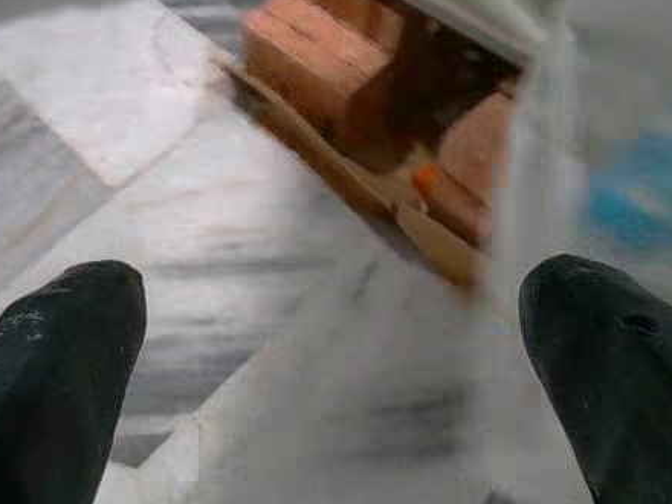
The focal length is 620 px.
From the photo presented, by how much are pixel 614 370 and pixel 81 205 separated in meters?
0.884

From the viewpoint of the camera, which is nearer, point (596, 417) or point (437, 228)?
point (596, 417)

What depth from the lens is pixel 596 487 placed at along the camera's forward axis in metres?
0.082

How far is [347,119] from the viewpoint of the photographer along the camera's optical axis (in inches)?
32.96

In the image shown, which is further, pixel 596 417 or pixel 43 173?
pixel 43 173

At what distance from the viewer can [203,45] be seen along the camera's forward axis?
3.263 feet

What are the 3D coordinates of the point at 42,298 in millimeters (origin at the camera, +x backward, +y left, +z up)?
(-76, 37, -6)

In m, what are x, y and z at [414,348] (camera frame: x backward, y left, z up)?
(-0.789, -0.098, -0.123)

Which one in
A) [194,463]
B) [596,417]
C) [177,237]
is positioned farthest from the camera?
[177,237]

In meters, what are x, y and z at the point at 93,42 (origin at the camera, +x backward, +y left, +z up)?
(-0.997, 0.397, 0.344)

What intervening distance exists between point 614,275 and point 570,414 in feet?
0.068

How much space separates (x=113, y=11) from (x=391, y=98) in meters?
0.509

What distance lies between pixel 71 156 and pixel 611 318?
0.937 m

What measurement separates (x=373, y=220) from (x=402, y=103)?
19.5 cm

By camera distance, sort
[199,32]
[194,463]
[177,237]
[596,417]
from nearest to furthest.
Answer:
[596,417], [194,463], [177,237], [199,32]

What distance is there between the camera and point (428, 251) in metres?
0.822

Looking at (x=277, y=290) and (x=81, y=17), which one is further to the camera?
(x=81, y=17)

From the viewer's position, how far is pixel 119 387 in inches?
3.51

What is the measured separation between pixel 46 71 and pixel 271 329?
22.56 inches

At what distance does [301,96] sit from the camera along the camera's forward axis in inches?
33.87

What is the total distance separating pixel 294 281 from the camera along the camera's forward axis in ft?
2.696

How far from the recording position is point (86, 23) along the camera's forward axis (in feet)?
3.332

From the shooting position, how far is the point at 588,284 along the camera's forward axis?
0.289ft
